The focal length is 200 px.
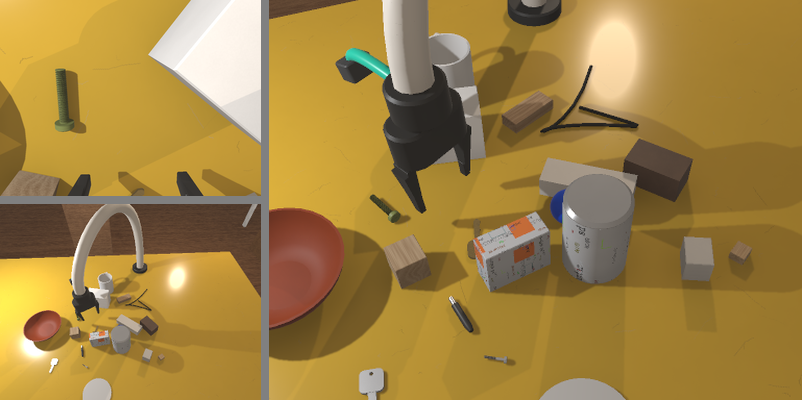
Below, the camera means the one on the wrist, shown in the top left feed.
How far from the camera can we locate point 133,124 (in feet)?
0.568

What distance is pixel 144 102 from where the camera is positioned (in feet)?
0.549

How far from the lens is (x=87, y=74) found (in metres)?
0.158

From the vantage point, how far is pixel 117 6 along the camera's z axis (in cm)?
14.4

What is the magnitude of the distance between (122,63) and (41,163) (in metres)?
0.118

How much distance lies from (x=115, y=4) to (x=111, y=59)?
4.0cm

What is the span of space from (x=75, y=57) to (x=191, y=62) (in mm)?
100

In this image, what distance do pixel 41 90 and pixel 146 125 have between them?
0.093m

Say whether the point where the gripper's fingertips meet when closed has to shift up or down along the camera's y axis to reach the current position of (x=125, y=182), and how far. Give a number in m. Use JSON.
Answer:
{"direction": "down", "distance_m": 0.022}

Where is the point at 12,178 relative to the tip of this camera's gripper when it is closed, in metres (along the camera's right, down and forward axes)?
(-0.112, 0.014, 0.034)

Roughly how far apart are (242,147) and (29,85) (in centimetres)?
19.9

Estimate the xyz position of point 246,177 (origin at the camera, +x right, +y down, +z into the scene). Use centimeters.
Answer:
(11.8, 8.1, 19.8)

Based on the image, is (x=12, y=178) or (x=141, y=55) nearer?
(x=141, y=55)

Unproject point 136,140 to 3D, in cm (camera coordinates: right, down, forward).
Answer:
(0.5, 3.8, 17.8)

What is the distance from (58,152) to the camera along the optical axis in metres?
0.177

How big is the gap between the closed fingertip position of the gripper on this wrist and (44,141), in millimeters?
85

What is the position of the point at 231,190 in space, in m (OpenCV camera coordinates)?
(0.104, 0.096, 0.201)

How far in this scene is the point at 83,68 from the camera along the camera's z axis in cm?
15.6

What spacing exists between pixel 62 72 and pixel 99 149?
0.077 meters

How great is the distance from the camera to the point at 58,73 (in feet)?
0.479

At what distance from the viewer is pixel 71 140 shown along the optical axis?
174 millimetres

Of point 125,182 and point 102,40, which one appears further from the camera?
point 125,182

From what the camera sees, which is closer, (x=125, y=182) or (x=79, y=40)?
(x=79, y=40)

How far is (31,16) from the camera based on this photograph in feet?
0.468
